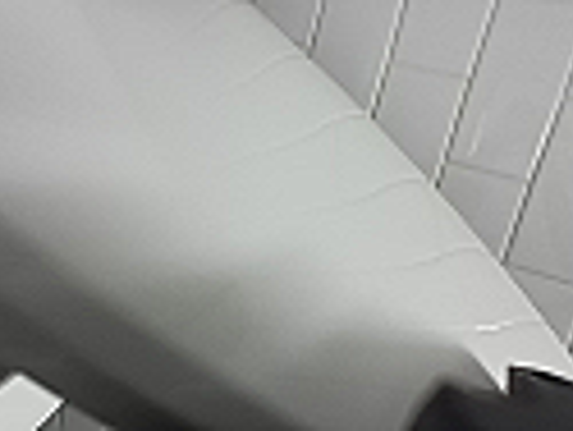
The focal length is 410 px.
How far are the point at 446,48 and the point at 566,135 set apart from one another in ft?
0.39

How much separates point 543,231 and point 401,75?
0.565 ft

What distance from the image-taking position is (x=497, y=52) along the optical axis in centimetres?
31.4

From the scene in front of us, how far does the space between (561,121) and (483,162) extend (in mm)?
67

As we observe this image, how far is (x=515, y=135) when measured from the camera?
32.1 centimetres

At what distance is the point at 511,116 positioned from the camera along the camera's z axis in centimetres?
31.9

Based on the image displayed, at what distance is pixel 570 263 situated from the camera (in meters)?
0.31

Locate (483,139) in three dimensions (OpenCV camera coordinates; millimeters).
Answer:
(159, -61, 324)

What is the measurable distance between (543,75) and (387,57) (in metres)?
0.12

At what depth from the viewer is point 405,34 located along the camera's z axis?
0.33 metres

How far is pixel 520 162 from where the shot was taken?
32.3cm

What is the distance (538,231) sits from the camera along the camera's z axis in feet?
1.06

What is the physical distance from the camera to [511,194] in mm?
328

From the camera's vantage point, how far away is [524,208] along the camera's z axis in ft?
1.08

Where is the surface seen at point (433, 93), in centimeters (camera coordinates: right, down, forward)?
(11.9, -9.9, 33.0)

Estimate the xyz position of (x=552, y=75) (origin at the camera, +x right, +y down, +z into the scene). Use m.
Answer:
(0.206, -0.108, 0.310)

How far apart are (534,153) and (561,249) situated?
0.08m
